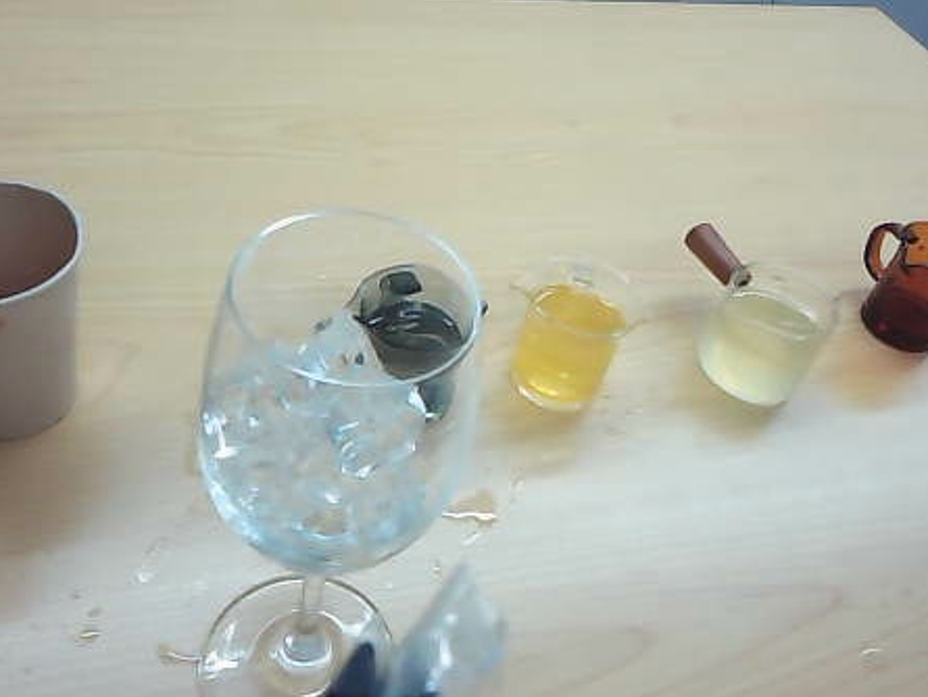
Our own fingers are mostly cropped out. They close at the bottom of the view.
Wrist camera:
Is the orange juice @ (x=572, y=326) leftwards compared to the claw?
nope

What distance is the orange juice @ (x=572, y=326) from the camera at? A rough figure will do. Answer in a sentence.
The orange juice @ (x=572, y=326) sits 48 cm from the camera.

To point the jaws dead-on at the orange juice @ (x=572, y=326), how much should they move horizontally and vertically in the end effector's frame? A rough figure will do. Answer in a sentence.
Aligning the claw with the orange juice @ (x=572, y=326) in gripper coordinates takes 5 cm to the right and 16 cm down.

